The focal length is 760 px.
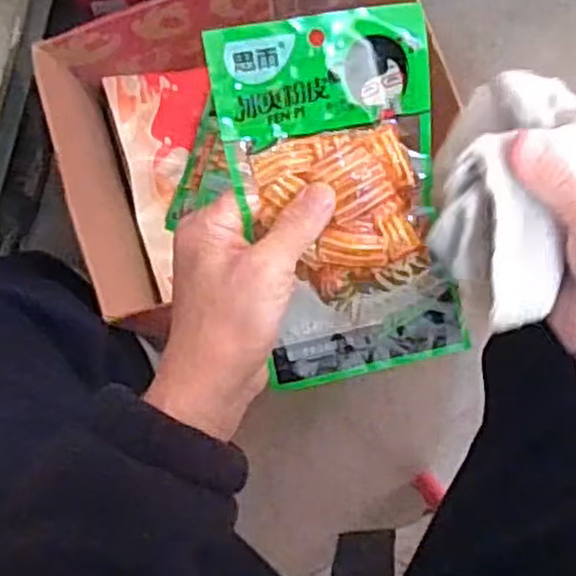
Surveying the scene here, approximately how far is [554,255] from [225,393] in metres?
0.164

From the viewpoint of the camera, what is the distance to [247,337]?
13.31 inches

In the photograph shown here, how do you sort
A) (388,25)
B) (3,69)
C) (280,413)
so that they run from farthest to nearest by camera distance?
(280,413) → (3,69) → (388,25)

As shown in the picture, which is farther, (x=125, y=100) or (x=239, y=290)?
(x=125, y=100)

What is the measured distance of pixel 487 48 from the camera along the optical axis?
96.1 cm

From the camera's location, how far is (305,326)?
14.89 inches

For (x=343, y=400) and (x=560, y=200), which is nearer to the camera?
(x=560, y=200)

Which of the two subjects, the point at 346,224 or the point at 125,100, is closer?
the point at 346,224

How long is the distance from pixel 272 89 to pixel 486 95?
0.368 ft

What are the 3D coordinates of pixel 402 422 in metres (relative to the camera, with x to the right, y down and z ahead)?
(0.136, 0.155, 0.913)

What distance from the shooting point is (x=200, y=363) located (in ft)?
1.106

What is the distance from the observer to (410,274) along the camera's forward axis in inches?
14.92

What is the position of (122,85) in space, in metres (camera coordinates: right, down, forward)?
(-0.187, -0.231, 0.857)

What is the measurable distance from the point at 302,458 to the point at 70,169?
0.421 m

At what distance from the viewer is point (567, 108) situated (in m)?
0.359

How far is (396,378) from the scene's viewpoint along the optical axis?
3.000ft

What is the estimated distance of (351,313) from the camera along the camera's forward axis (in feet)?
1.255

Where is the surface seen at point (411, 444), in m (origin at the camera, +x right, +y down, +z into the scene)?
(0.146, 0.180, 0.909)

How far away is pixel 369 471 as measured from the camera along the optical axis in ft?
2.996

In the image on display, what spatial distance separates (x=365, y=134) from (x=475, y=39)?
722 millimetres

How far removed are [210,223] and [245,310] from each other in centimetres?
4.5

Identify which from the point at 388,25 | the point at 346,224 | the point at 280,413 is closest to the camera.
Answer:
the point at 388,25

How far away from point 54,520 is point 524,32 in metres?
0.897
